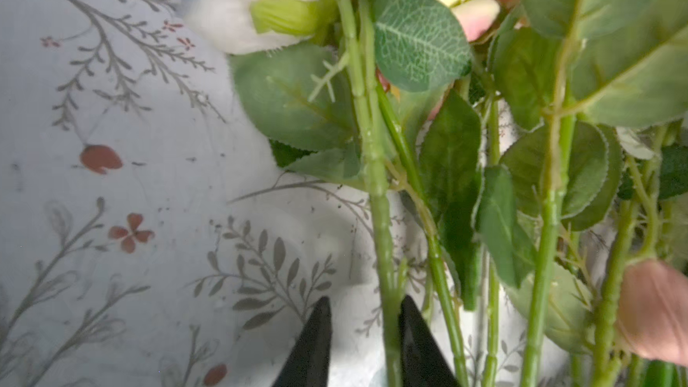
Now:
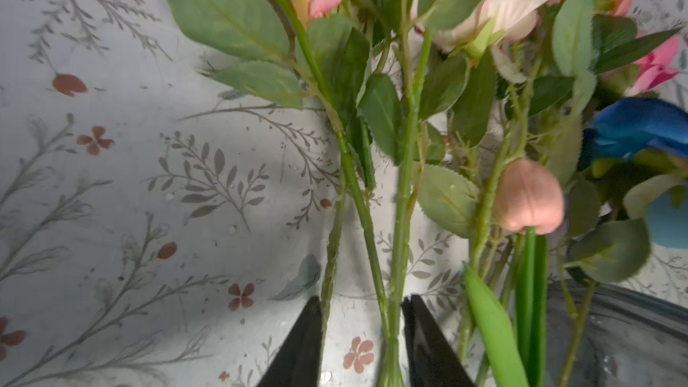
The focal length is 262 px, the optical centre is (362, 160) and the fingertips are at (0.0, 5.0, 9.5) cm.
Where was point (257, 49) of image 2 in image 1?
[332, 129]
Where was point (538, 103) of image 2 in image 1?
[666, 185]
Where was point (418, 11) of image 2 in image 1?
[569, 90]
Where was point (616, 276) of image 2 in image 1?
out of view
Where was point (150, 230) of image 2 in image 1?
[195, 350]
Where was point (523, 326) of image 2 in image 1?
out of view
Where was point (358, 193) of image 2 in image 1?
[446, 296]
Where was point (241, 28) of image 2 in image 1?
[313, 105]
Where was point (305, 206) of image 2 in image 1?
[377, 306]
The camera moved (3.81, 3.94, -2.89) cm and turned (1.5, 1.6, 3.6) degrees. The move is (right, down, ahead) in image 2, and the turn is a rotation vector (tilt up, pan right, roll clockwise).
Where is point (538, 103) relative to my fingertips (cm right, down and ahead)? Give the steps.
Match in image 1: (666, 185)
Lens distortion: small
Without the rotation = (666, 185) rotated by (-1.5, -1.6, -3.6) degrees = (651, 173)
Disparity in x = 651 − 538 = 113 px
Pixels from centre = 651 − 362 = 289 px
Depth = (focal length × move right − pixels from centre × move ahead) ÷ disparity = (262 × 3.81 − 289 × (-2.89)) ÷ 113 = (998.22 − (-835.21)) ÷ 113 = 1833.43 ÷ 113 = 16.2 cm
Right of the camera ≈ 10.9 cm
Down from the camera ≈ -3.3 cm
Offset = (right, down, depth) − fingertips = (10.9, -3.3, 16.2) − (0.0, 5.0, 9.5) = (10.9, -8.3, 6.7) cm
Between the fingers? no
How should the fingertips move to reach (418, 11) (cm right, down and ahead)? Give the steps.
Match in image 1: (569, 90)
Lens distortion: small
Without the rotation = (569, 90) rotated by (-1.5, -1.6, -3.6) degrees = (552, 86)
Disparity in x = 552 − 418 = 134 px
Pixels from centre = 552 − 362 = 190 px
Depth = (focal length × move right − pixels from centre × move ahead) ÷ disparity = (262 × 3.81 − 190 × (-2.89)) ÷ 134 = (998.22 − (-549.1)) ÷ 134 = 1547.32 ÷ 134 = 11.5 cm
Right of the camera ≈ 2.5 cm
Down from the camera ≈ -6.1 cm
Offset = (right, down, depth) − fingertips = (2.5, -6.1, 11.5) − (0.0, 5.0, 9.5) = (2.5, -11.1, 2.0) cm
Between the fingers? no
